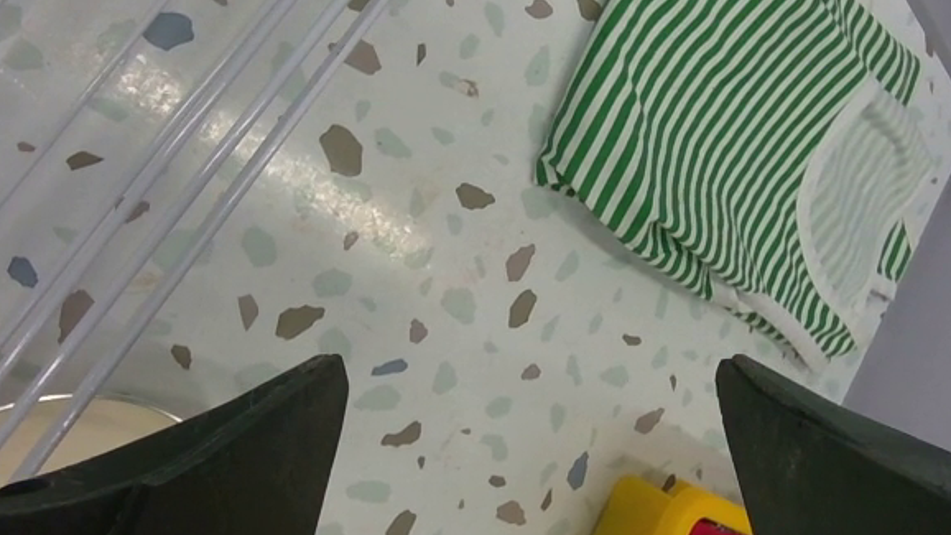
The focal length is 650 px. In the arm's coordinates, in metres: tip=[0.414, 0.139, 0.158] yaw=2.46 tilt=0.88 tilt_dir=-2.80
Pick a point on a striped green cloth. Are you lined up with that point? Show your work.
Striped green cloth: pixel (736, 132)
Spot straight below the gripper: (348, 285)
Error right in the picture: about 0.215 m
Error up in the picture: about 0.070 m
Picture right, in the arm's axes = (cos(yaw), sin(yaw)) = (cos(2.46), sin(2.46)) = (-0.777, 0.630)
Picture up, in the arm's axes = (-sin(yaw), cos(yaw)) = (-0.630, -0.777)
Move = error right * picture right + error up * picture up = 0.215 * (-0.777, 0.630) + 0.070 * (-0.630, -0.777) = (-0.211, 0.081) m
New position = tip + move = (0.414, 0.139) + (-0.211, 0.081) = (0.203, 0.220) m
Distance to move = sqrt((-0.211)^2 + 0.081^2) = 0.226 m
Lined up (within 0.02 m)? 0.226 >= 0.02, so no
